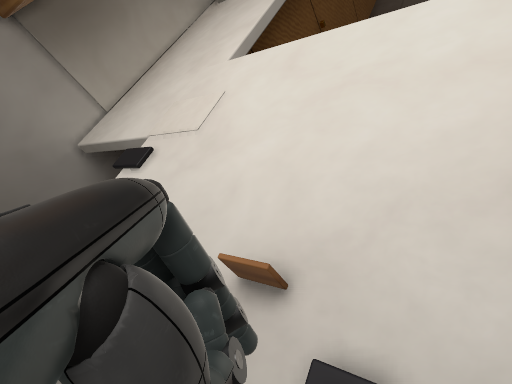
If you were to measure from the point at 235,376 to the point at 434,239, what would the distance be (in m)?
0.387

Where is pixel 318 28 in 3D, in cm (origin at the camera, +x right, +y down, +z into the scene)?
(43.5, -113.7, 214.2)

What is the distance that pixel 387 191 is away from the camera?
508mm

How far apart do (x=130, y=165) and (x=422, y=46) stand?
895 millimetres

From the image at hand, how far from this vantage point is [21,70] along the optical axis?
1.359 metres

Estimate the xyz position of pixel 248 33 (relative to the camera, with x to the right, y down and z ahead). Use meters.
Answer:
(-0.034, -0.717, 1.394)

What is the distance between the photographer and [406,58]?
2.347 ft

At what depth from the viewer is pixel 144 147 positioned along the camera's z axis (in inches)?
41.71

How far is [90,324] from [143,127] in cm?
127.5

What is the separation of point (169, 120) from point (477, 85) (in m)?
0.936

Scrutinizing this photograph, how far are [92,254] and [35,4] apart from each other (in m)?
1.813

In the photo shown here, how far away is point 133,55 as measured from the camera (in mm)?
1753

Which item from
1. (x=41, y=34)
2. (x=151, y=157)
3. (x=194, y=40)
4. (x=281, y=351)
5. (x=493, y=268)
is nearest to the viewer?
(x=493, y=268)

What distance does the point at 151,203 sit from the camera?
12.0cm

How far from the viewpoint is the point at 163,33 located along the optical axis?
1.905m

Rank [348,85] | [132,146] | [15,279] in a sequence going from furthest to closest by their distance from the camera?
[132,146]
[348,85]
[15,279]

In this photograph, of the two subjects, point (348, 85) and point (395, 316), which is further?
point (348, 85)

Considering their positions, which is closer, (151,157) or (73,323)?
(73,323)

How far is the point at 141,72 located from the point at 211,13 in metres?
0.635

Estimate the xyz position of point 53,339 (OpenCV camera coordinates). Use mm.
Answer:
(-41, 30, 62)

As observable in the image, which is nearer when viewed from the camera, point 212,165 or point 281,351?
point 281,351

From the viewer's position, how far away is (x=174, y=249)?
0.484ft

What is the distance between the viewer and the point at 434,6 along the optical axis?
80.2 cm
